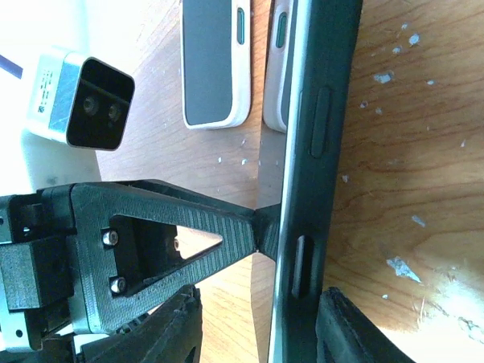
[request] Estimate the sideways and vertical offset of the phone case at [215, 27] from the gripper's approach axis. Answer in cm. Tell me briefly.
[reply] It's 2.9 cm left and 7.3 cm up.
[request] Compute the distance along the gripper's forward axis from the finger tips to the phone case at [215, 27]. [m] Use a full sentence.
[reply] The approach-axis offset between the TCP and the phone case at [215, 27] is 0.142 m.
